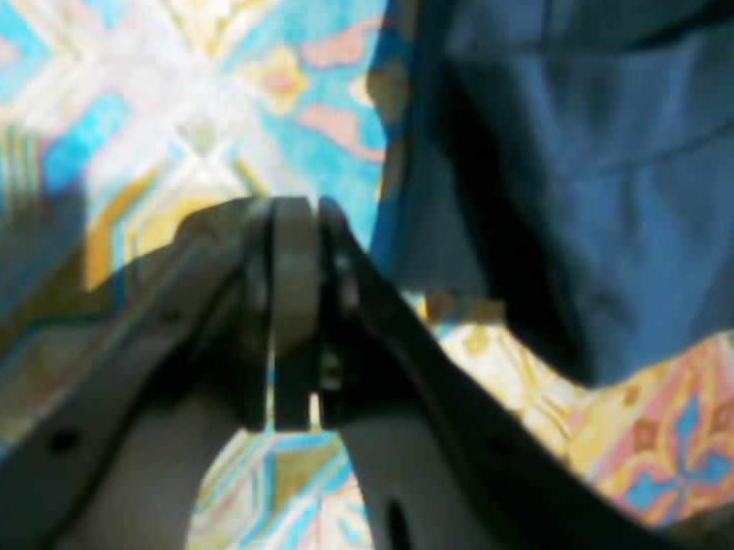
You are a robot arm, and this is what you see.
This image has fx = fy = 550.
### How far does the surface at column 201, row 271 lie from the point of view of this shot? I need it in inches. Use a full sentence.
The distance between the lens and the surface at column 201, row 271 is 3.6 in.

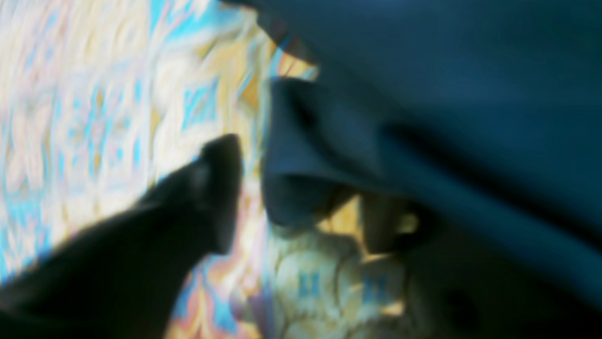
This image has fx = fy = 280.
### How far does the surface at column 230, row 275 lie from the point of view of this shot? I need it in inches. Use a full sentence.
The distance between the lens and the surface at column 230, row 275 is 5.6 in.

